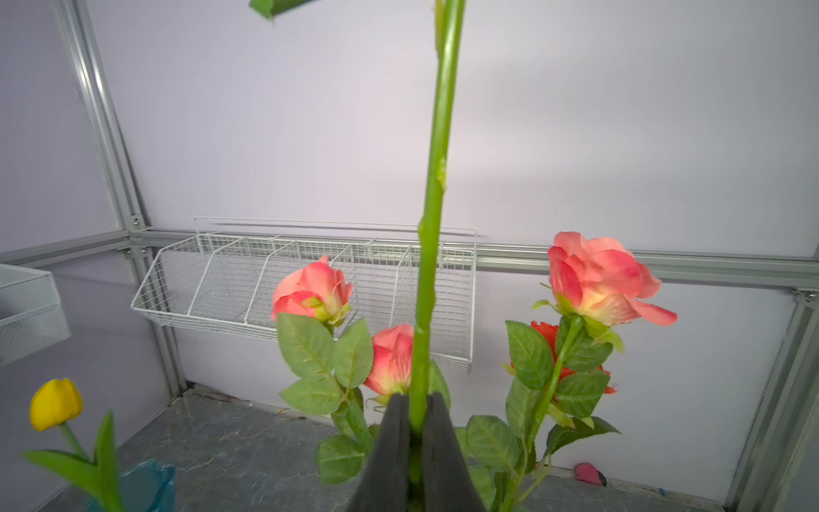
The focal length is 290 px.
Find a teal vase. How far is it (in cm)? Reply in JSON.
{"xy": [146, 484], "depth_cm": 32.5}
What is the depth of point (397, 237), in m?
0.499
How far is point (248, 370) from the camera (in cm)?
67.5
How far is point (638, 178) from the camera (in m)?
0.386
